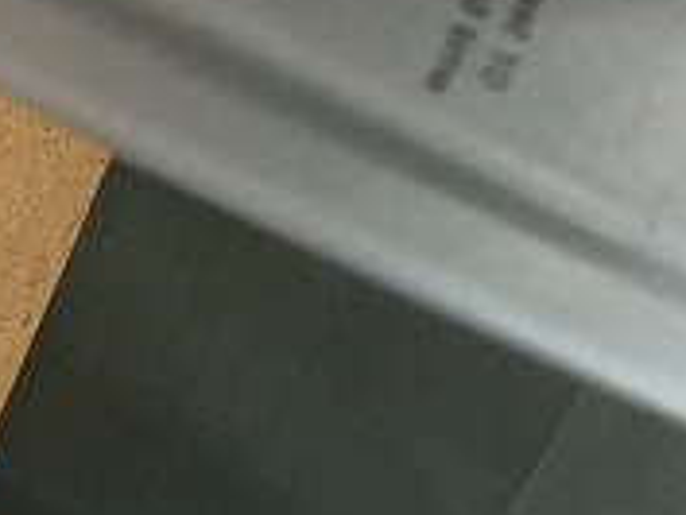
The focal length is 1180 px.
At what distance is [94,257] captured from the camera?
18.37 inches

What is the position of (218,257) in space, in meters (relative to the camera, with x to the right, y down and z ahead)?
(-0.046, 0.000, 0.452)

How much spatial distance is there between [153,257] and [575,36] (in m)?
0.41

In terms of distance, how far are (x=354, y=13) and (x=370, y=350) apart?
384 millimetres

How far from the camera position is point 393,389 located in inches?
17.45

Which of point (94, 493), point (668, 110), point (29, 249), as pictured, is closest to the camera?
point (668, 110)

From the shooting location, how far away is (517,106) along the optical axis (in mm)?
62

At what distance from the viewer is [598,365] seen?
6.7 centimetres

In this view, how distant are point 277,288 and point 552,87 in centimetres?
38.9

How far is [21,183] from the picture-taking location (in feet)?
1.28

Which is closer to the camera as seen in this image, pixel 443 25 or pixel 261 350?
pixel 443 25

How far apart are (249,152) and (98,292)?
1.360 ft

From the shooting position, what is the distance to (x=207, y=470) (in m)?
0.47

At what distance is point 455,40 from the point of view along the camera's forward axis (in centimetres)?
6.2

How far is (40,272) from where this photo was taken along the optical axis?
450 millimetres

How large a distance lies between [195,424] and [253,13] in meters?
0.42

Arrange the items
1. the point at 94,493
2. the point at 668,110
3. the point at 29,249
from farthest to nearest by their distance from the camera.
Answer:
the point at 94,493
the point at 29,249
the point at 668,110

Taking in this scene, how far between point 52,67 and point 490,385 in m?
0.38

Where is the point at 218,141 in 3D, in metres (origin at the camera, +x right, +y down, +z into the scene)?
(-0.007, -0.006, 0.065)

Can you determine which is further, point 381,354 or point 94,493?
point 94,493

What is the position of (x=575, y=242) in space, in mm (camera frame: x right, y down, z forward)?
(13, -1, 64)

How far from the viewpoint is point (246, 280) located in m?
0.45

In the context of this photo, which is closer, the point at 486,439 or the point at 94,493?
the point at 486,439
